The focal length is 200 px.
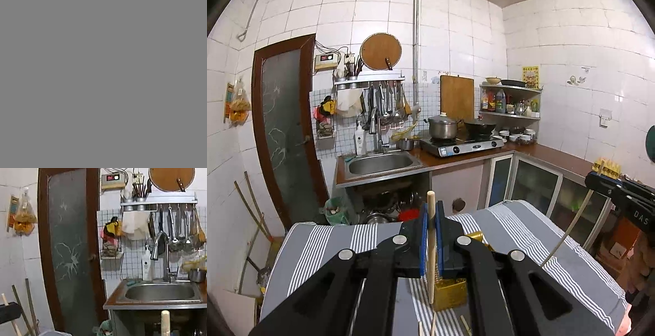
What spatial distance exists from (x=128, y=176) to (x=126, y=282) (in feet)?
2.85

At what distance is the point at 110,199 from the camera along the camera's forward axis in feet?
5.27

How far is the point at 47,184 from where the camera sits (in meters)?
1.79

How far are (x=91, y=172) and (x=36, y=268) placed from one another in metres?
1.03

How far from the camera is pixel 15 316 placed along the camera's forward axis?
8.60 inches

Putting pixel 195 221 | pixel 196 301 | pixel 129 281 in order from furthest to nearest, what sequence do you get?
pixel 129 281 > pixel 195 221 > pixel 196 301

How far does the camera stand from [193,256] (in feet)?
4.67

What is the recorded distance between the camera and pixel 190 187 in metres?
1.41

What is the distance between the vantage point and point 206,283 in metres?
1.27

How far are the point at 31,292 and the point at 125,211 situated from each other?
1.28 metres

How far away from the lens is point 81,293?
181.9 cm

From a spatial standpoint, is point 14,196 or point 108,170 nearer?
point 108,170

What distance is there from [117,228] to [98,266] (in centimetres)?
41.2

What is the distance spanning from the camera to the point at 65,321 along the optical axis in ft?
6.35

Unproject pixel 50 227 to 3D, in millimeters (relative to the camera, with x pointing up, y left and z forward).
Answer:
(242, 520, 1835)

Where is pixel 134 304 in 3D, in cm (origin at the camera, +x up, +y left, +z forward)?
(-29.2, -16.8, 106.3)

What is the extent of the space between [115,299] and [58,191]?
3.798 ft

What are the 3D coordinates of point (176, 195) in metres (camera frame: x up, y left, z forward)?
(0.454, -0.537, 1.407)

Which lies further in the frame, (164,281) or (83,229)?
(83,229)

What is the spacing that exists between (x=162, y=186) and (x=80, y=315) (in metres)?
1.39

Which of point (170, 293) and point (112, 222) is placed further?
point (112, 222)

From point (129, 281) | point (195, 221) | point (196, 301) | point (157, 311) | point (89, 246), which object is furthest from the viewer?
point (89, 246)

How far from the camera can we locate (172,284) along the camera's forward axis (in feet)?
4.43
